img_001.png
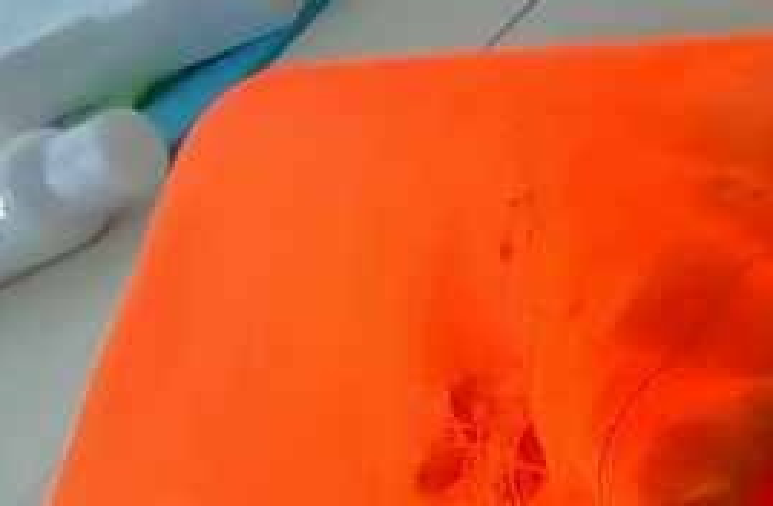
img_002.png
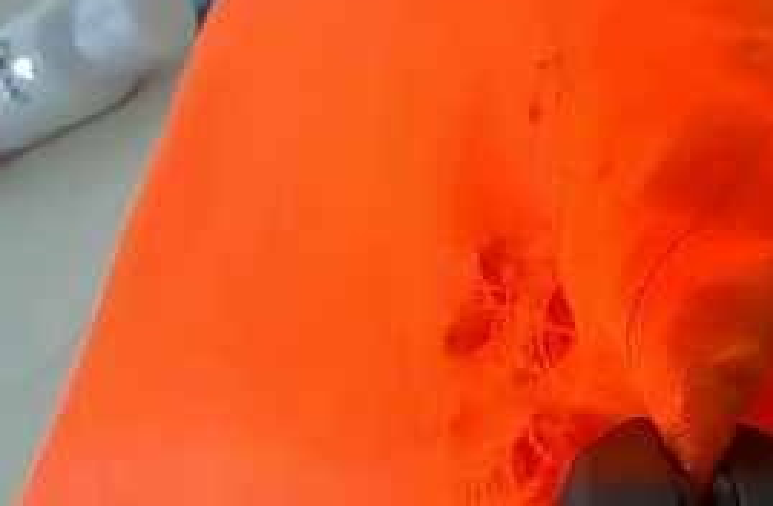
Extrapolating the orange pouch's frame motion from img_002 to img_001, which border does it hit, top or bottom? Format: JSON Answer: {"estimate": "bottom"}
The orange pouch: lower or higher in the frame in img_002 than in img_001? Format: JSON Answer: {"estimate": "higher"}
